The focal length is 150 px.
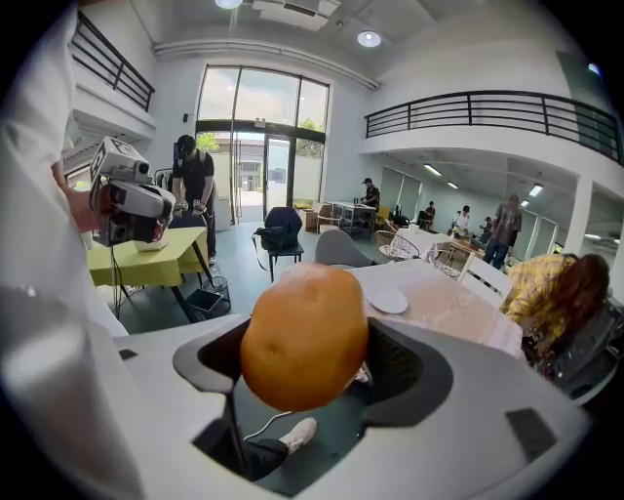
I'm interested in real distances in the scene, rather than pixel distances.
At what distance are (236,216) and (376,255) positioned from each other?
3711 mm

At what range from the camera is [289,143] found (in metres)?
3.589

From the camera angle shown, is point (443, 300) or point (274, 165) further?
point (274, 165)

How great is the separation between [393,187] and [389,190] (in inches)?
11.23

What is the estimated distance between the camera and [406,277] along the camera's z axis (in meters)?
0.598

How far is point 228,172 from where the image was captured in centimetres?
327.7

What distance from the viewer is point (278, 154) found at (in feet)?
11.887

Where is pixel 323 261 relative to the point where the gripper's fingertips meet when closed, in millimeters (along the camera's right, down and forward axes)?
(91, 45, 929)

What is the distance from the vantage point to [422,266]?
71.7 cm

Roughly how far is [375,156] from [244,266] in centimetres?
534.0

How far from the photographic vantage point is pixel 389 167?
4.860 metres

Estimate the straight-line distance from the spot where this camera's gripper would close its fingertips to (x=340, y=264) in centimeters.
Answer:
107.7

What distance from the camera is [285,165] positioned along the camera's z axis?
381.3cm

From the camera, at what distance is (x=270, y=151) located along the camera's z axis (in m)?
3.508

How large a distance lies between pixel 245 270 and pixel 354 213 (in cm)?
260.1

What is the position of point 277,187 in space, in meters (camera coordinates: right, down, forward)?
(-0.966, -1.721, 3.964)

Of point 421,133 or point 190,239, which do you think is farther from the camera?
point 421,133

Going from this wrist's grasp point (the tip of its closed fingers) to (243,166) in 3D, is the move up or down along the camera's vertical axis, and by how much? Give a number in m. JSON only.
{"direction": "up", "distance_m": 2.198}

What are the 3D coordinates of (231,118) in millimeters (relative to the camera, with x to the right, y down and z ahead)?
(-1996, -3224, 2709)

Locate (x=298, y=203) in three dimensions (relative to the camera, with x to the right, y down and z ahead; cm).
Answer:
(-38.6, -135.6, 443.5)

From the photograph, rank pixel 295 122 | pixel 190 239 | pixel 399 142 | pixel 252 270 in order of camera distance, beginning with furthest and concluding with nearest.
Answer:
1. pixel 295 122
2. pixel 399 142
3. pixel 252 270
4. pixel 190 239

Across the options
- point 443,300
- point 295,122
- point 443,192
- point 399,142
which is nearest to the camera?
point 443,300

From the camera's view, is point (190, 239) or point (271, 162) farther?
point (271, 162)

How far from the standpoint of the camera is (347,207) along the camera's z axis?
3.359 meters

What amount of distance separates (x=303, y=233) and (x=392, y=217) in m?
4.378

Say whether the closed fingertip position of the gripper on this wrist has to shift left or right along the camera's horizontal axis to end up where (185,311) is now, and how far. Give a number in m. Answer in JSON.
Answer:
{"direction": "left", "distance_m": 0.775}

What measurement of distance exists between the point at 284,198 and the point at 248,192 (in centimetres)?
104.3
